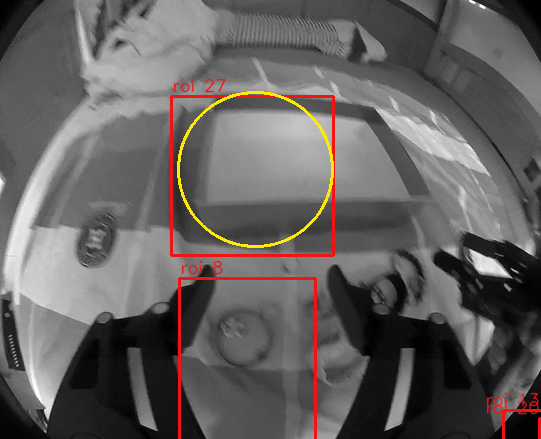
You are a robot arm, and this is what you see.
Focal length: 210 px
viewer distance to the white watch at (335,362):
17 cm
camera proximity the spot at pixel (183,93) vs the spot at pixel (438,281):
The spot at pixel (438,281)
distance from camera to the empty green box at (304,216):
20 cm
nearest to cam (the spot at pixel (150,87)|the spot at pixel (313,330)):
The spot at pixel (313,330)
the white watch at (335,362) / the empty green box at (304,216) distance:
16 cm
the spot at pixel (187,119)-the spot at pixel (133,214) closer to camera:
The spot at pixel (133,214)
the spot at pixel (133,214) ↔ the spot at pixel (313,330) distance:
26 cm
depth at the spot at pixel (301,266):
23 cm
